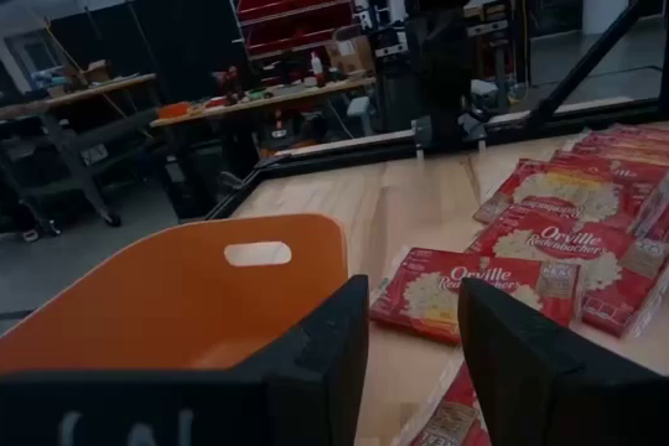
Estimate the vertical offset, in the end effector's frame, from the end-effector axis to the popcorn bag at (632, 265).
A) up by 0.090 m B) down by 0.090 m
B
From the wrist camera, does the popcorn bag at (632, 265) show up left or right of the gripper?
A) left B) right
B
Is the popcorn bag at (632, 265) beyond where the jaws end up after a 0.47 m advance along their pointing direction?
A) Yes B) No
B
